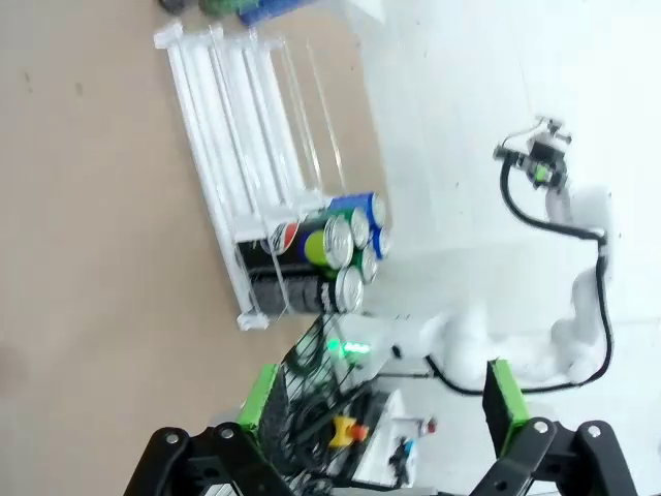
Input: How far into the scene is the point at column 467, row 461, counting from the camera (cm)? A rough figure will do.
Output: around 234 centimeters
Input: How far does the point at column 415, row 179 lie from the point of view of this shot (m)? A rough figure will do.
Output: around 1.92 meters
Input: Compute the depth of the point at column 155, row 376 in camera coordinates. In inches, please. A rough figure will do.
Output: around 14 inches
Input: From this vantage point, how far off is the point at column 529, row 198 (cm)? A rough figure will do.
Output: around 170 centimeters
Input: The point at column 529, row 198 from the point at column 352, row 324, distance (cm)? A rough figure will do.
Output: around 125 centimeters
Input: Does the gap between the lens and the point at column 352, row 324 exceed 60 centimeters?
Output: yes
